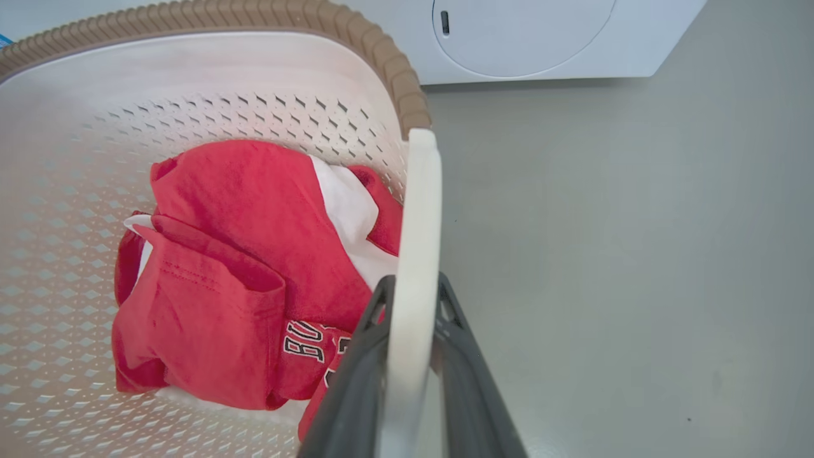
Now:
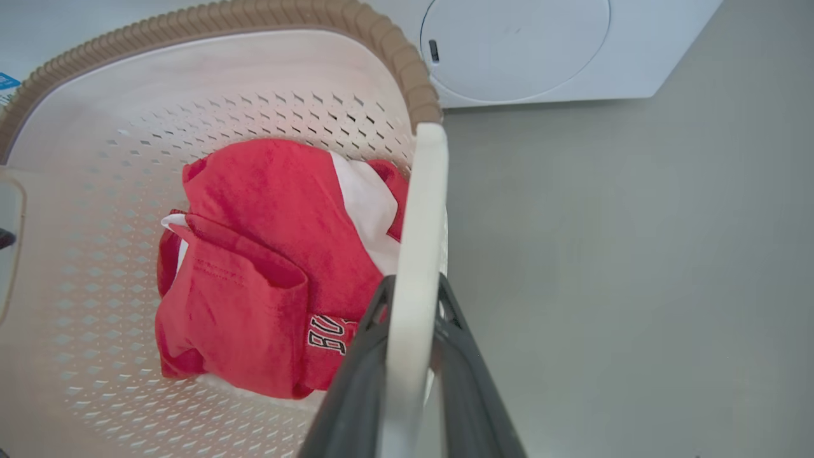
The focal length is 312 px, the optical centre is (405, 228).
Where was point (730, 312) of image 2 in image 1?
[743, 295]
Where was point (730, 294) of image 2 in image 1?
[744, 276]
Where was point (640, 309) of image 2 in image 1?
[646, 293]
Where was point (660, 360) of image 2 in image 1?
[666, 350]
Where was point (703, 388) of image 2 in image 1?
[711, 379]
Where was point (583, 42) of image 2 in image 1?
out of view
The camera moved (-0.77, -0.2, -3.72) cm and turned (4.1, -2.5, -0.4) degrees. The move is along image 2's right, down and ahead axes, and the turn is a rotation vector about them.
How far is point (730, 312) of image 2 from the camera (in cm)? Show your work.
Same point in image 1: (743, 295)
Lens distortion: too large to triangulate
Depth by eye ≈ 22.2 cm
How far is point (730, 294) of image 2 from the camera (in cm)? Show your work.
Same point in image 1: (744, 276)
Lens distortion: too large to triangulate
Depth by eye ≈ 22.4 cm
